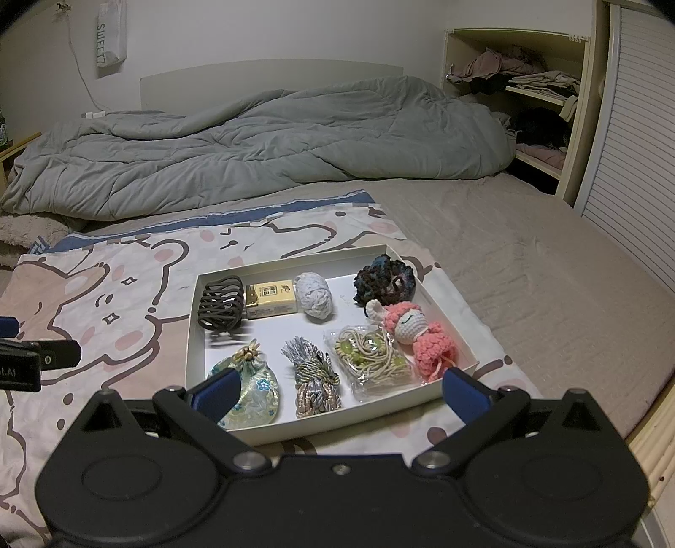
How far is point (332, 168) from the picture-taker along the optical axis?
0.880 m

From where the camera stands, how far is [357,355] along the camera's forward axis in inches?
14.15

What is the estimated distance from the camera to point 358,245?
59.1cm

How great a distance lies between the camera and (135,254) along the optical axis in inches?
21.93

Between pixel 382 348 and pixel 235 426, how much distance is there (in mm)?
193

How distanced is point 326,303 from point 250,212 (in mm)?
415

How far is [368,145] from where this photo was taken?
0.899 meters

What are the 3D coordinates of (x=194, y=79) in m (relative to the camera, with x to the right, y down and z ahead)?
(-0.616, -0.877, 0.957)

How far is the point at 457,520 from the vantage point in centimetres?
3.9

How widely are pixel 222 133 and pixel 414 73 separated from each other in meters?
0.962

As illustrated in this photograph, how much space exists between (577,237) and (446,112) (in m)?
0.682

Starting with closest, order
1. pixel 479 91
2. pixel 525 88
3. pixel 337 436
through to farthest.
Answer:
1. pixel 337 436
2. pixel 525 88
3. pixel 479 91

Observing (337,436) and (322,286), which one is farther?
(322,286)

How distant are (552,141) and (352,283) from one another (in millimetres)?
1126

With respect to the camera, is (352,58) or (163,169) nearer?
(163,169)

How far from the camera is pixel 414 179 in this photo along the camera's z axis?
94.9 cm

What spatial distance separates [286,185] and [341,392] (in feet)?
2.203

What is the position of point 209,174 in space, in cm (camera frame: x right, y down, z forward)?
(-37.6, -32.9, 77.4)

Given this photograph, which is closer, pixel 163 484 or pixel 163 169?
pixel 163 484

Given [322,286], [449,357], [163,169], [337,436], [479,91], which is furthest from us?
[479,91]

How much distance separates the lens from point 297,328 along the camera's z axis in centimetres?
43.4

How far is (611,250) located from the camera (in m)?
0.666

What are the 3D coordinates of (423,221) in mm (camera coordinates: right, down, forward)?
(189, -171, 725)
